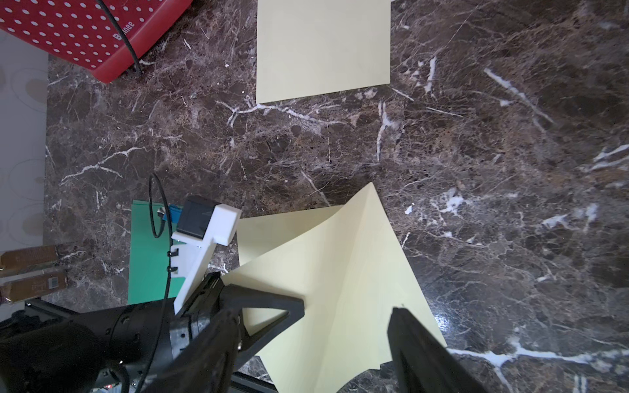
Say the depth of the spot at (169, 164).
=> The camera is separated from the spot at (169, 164) by 40.6 centimeters.
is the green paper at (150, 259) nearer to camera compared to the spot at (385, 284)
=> No
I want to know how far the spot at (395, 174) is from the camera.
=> In this image, the depth of the spot at (395, 174) is roughly 27.4 centimeters.
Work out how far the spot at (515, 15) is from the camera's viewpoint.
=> The spot at (515, 15) is at a depth of 23.6 centimeters.
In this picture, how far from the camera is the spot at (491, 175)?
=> In camera coordinates, the spot at (491, 175) has a depth of 24.1 centimeters.
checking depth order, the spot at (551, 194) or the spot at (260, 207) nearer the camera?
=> Between the spot at (551, 194) and the spot at (260, 207), the lens is nearest to the spot at (551, 194).
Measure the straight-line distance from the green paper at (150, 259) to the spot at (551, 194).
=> The direct distance between the green paper at (150, 259) and the spot at (551, 194) works out to 59.8 centimeters.
